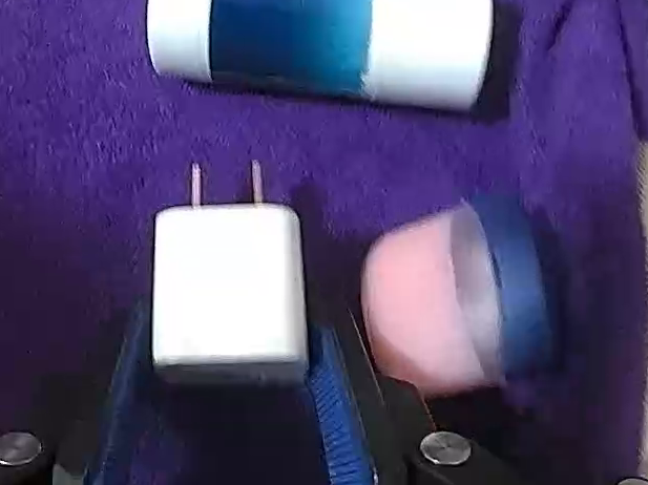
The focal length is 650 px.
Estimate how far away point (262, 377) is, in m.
0.109
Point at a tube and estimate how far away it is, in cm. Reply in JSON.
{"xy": [318, 21], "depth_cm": 13.1}
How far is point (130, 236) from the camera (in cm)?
14.0
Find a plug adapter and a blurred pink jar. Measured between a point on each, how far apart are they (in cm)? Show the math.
Plug adapter: at (227, 294), depth: about 10.7 cm
Blurred pink jar: at (447, 301), depth: about 10.6 cm
Offset in the image plane: about 3.8 cm
Depth offset = 10.7 - 10.6 = 0.1 cm
Straight-line distance = sqrt(offset in the image plane^2 + depth offset^2) = sqrt(3.8^2 + 0.1^2) = 3.8 cm
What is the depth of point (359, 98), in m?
0.153
